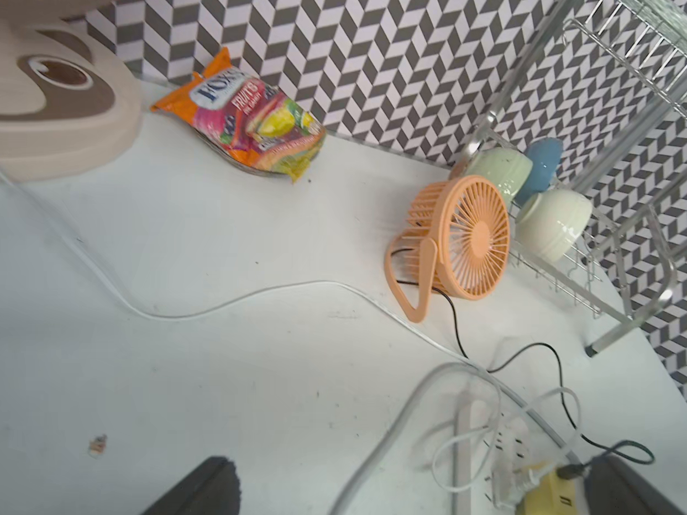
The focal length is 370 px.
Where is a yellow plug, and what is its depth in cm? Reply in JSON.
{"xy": [547, 505], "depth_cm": 29.8}
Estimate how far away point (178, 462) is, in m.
0.246
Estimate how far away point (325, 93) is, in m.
0.547
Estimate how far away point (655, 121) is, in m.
0.739
